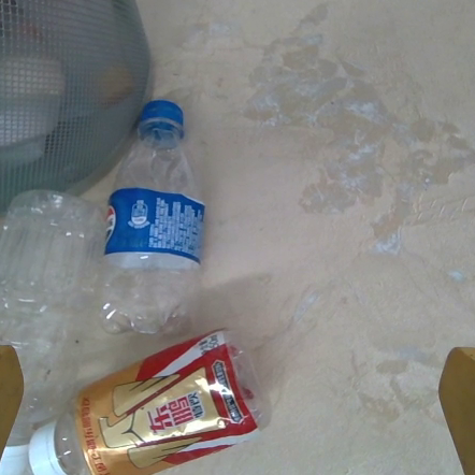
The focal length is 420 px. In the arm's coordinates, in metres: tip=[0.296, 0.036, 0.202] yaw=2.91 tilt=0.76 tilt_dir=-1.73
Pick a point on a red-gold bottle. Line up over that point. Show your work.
Red-gold bottle: pixel (160, 412)
Going straight down, the gripper lands at: (251, 352)
Offset right in the image ~ -0.046 m
Offset up in the image ~ -0.029 m
Image right, in the arm's axes = (cos(yaw), sin(yaw)) = (cos(2.91), sin(2.91)) = (-0.973, 0.230)
Image up, in the arm's axes = (-sin(yaw), cos(yaw)) = (-0.230, -0.973)
Move = offset right * image right + offset up * image up = -0.046 * (-0.973, 0.230) + (-0.029) * (-0.230, -0.973) = (0.051, 0.018) m
Target = tip + move = (0.296, 0.036) + (0.051, 0.018) = (0.347, 0.054) m
Length of the move = sqrt(0.051**2 + 0.018**2) = 0.054 m
Lined up before the move (within 0.02 m)? 0.054 >= 0.02, so no
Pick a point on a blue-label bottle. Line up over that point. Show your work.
Blue-label bottle: pixel (152, 244)
Going straight down, the gripper lands at: (251, 352)
Offset right in the image ~ -0.058 m
Offset up in the image ~ 0.060 m
Image right, in the arm's axes = (cos(yaw), sin(yaw)) = (cos(2.91), sin(2.91)) = (-0.973, 0.230)
Image up, in the arm's axes = (-sin(yaw), cos(yaw)) = (-0.230, -0.973)
Move = offset right * image right + offset up * image up = -0.058 * (-0.973, 0.230) + 0.060 * (-0.230, -0.973) = (0.043, -0.072) m
Target = tip + move = (0.296, 0.036) + (0.043, -0.072) = (0.339, -0.036) m
Length of the move = sqrt(0.043**2 + (-0.072)**2) = 0.084 m
Lined up before the move (within 0.02 m)? 0.084 >= 0.02, so no
